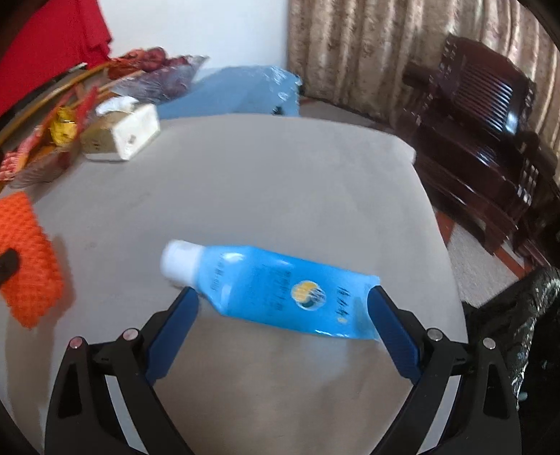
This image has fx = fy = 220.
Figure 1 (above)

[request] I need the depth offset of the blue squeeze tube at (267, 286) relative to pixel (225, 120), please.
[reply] -174 mm.
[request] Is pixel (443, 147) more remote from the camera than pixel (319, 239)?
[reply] Yes.
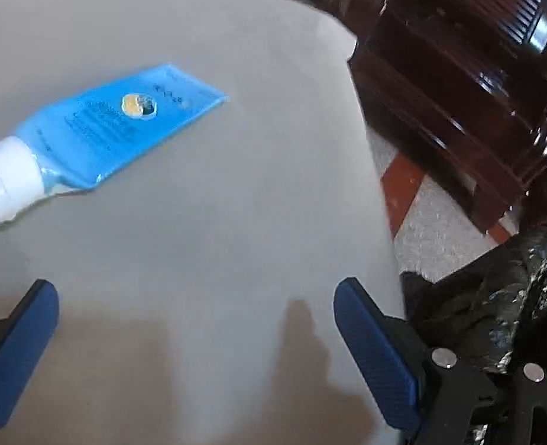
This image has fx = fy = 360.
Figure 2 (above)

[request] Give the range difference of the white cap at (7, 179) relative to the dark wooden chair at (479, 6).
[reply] -998 mm.
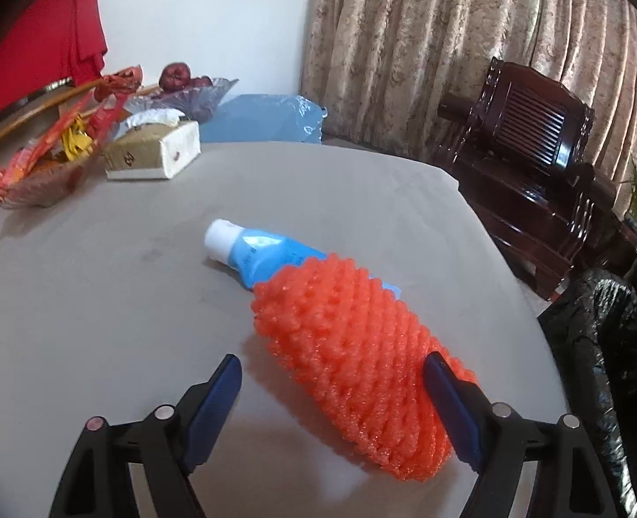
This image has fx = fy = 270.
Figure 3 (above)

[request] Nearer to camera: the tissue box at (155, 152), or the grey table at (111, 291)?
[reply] The grey table.
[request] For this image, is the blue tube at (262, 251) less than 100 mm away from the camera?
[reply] No.
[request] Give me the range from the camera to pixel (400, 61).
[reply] 1480 mm.
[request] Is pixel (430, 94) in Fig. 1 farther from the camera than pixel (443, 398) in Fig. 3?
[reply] Yes.
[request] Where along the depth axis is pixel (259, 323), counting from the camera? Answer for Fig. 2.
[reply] 133 mm.
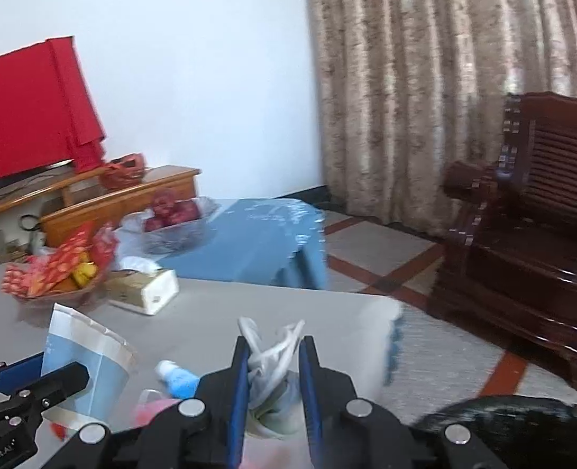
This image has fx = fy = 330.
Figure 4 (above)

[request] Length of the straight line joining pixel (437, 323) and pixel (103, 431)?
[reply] 1341 mm.
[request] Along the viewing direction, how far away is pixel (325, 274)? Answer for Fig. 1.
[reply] 127 mm.
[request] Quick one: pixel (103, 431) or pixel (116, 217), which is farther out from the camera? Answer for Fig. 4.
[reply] Pixel (116, 217).
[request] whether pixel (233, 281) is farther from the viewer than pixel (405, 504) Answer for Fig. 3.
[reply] Yes.
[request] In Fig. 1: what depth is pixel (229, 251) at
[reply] 126 mm.
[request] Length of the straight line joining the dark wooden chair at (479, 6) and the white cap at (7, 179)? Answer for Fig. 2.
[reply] 1617 mm.
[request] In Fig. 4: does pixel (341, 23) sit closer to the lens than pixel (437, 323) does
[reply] No.
